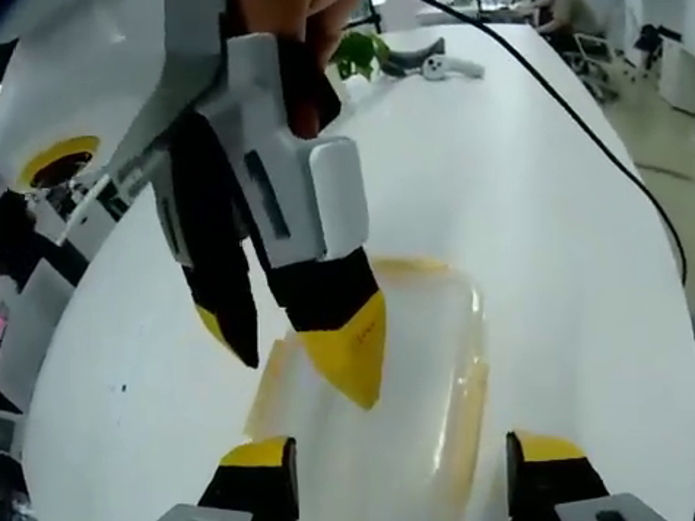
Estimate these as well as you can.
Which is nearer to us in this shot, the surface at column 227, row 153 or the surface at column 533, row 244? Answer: The surface at column 227, row 153.
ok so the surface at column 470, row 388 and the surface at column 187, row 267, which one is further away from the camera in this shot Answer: The surface at column 470, row 388.
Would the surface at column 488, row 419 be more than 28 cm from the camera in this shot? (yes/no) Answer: No.
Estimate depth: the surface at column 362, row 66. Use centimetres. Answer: 49.9 cm.
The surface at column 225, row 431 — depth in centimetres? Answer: 22.4 cm.
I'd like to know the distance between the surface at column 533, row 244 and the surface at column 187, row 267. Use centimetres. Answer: 26.1 cm.
